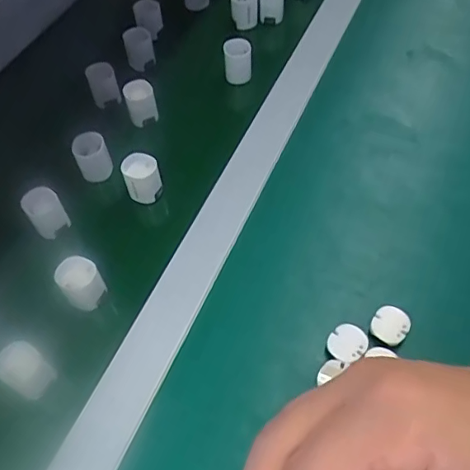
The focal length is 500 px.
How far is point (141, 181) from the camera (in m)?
0.423
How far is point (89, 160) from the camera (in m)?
0.444
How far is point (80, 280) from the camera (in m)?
0.365
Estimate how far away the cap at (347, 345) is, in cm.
35.3
